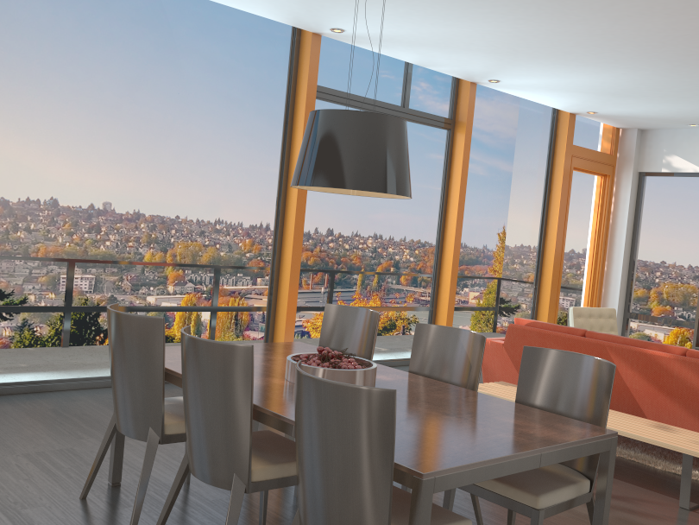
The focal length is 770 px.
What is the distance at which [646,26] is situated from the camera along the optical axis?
5.68 m

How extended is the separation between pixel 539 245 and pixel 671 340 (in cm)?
223

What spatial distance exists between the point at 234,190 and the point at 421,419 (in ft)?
13.5

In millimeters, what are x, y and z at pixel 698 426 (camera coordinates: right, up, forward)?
(2292, -1079, 4979)

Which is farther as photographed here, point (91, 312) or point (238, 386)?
point (91, 312)

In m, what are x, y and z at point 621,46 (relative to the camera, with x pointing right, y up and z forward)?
(2.26, 1.79, 6.30)

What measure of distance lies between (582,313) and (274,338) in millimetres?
3313

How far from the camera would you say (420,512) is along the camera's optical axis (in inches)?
92.5

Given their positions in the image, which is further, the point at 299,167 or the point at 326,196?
the point at 326,196

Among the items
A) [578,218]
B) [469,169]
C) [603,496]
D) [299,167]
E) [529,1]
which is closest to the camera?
[603,496]

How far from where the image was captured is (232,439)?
2932 millimetres

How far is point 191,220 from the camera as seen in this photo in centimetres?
647

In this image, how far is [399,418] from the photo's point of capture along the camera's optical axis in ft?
9.89

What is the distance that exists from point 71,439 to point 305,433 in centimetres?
274

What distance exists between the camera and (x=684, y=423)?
5047 millimetres

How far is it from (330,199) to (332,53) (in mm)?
1385

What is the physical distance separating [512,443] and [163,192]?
14.0 ft

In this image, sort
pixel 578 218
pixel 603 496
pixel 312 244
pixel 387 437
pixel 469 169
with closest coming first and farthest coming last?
1. pixel 387 437
2. pixel 603 496
3. pixel 312 244
4. pixel 469 169
5. pixel 578 218

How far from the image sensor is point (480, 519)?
12.5 ft

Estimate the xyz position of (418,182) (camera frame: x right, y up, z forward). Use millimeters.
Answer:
(749, 860, 8233)

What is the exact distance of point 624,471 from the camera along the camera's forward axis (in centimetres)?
504

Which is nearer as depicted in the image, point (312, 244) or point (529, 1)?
point (529, 1)

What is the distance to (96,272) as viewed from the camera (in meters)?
5.97
